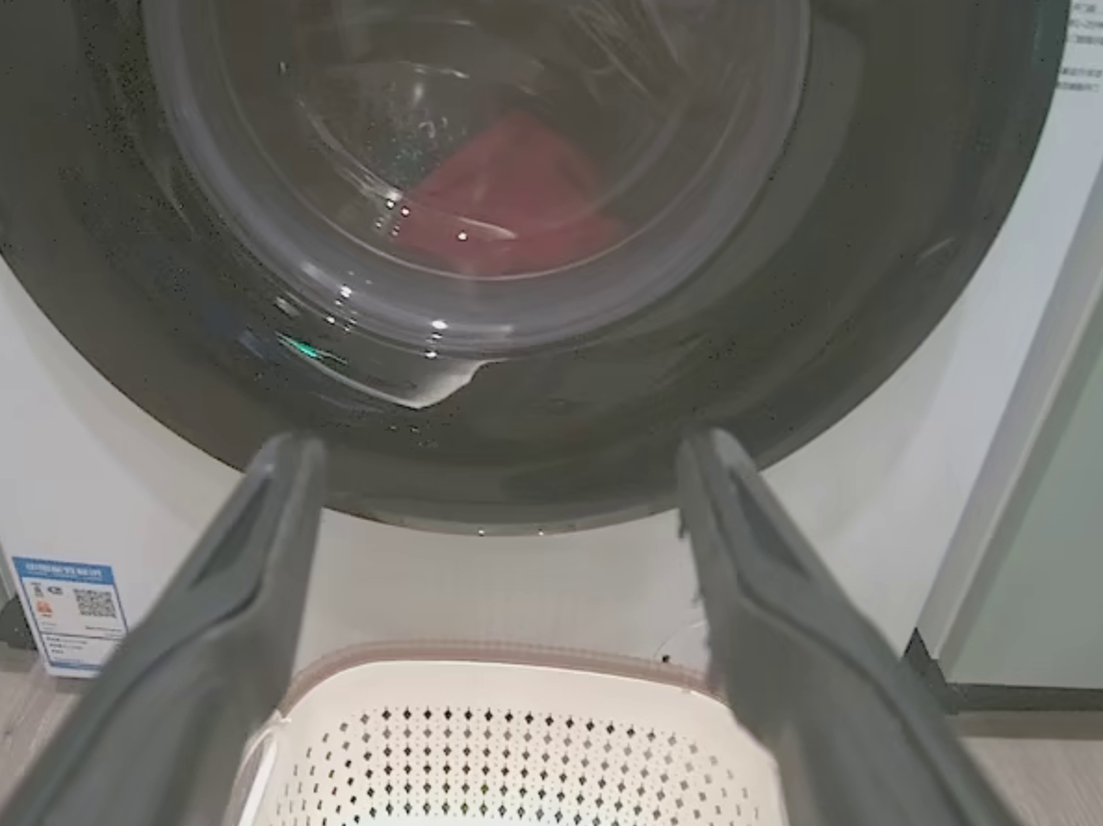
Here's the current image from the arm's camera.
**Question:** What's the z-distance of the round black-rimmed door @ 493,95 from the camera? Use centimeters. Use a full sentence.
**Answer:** Measured from the camera, the round black-rimmed door @ 493,95 is 44.4 centimeters away.

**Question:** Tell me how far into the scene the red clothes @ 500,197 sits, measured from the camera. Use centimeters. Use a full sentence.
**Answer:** In this image, the depth of the red clothes @ 500,197 is roughly 47.2 centimeters.

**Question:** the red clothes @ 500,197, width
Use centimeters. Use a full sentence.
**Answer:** The red clothes @ 500,197 has a width of 10.3 centimeters.

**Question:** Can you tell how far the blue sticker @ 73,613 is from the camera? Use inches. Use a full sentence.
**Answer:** The blue sticker @ 73,613 appears at a camera distance of 24.4 inches.

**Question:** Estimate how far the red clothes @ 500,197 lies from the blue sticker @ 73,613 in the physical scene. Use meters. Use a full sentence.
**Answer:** The distance separating the blue sticker @ 73,613 and the red clothes @ 500,197 is roughly 0.422 meters.

